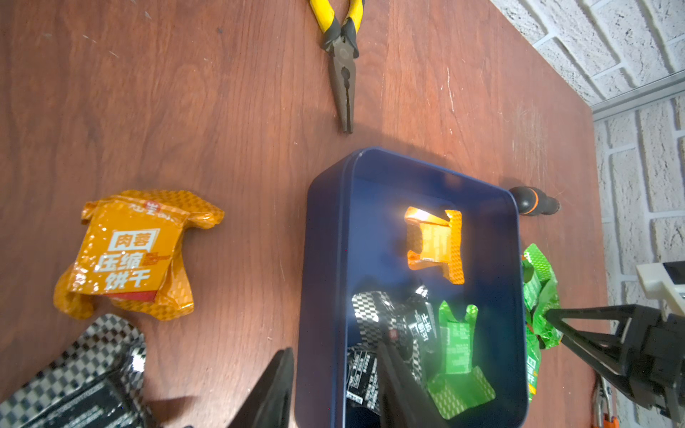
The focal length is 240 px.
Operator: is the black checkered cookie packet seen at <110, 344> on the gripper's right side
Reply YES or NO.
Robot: NO
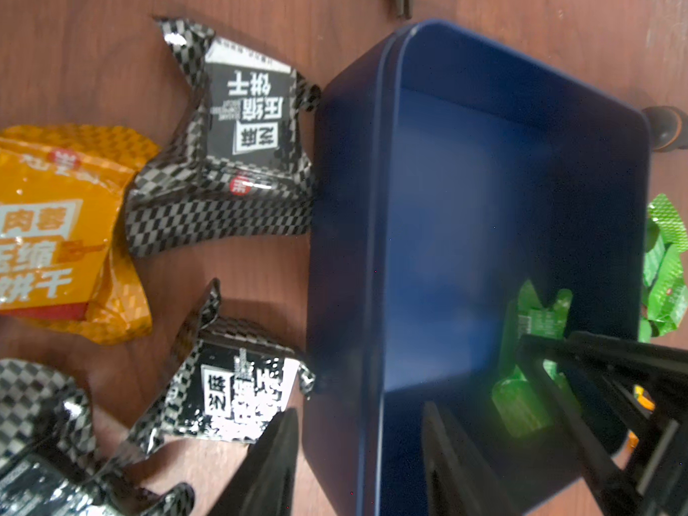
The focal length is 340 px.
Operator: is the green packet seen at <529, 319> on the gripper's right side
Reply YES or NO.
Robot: YES
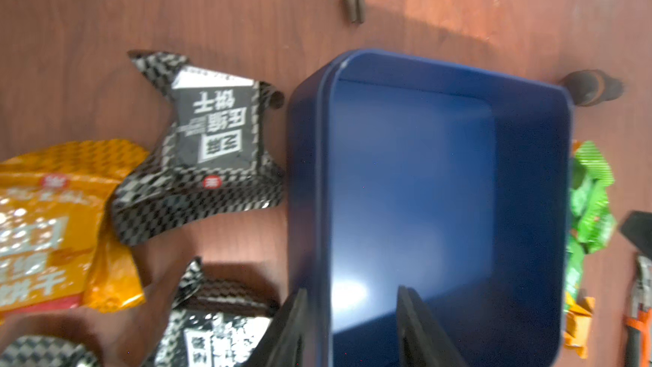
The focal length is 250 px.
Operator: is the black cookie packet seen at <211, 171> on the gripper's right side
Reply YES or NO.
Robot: NO
